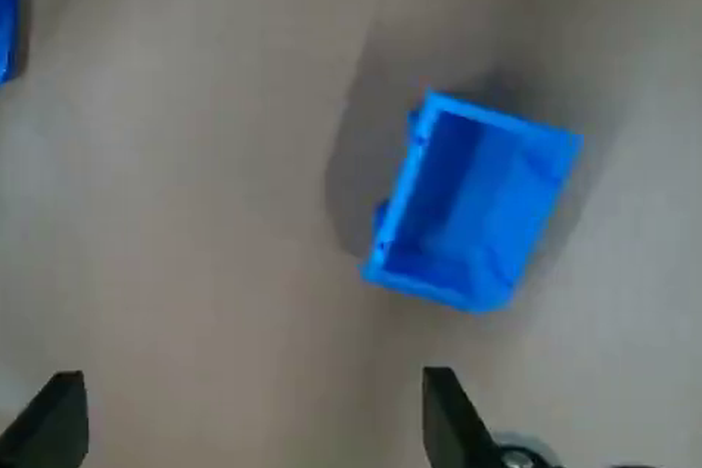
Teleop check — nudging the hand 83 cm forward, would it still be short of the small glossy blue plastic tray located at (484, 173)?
nope

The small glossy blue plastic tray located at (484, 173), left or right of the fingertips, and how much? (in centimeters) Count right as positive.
17.2

